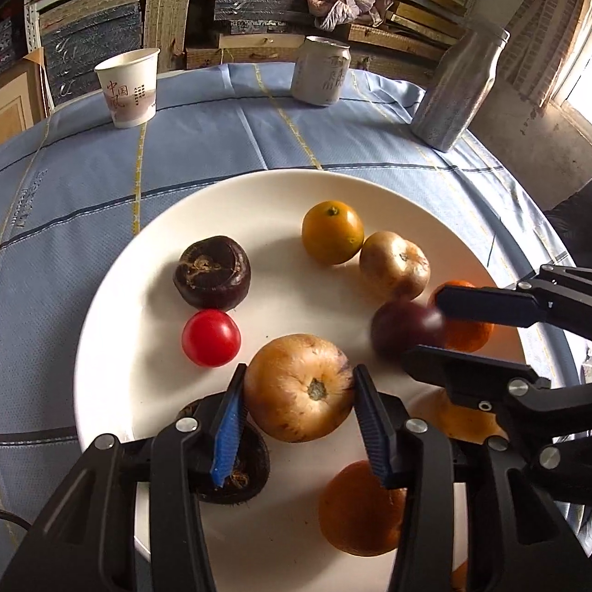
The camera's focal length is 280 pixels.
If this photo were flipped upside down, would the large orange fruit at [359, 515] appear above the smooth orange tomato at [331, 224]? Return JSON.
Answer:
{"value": "yes"}
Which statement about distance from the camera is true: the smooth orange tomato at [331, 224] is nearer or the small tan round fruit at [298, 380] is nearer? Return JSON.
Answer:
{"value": "the small tan round fruit is nearer"}
